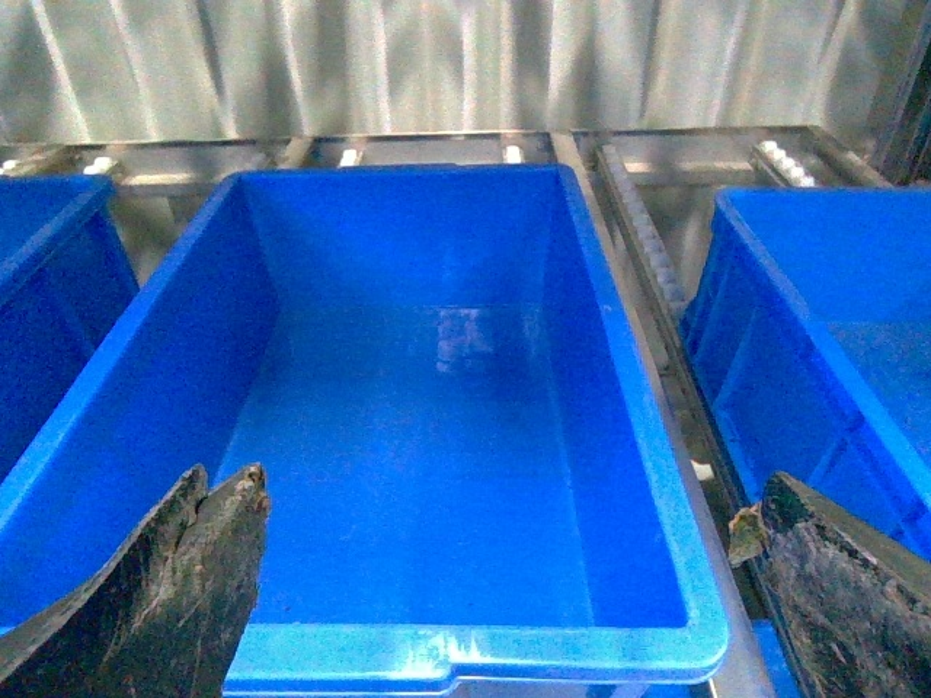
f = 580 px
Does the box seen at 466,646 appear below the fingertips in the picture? yes
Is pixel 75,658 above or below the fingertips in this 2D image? below
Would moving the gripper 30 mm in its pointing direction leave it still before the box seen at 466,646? yes
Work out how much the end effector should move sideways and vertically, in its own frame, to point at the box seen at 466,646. left: 8 mm, then down: 143 mm
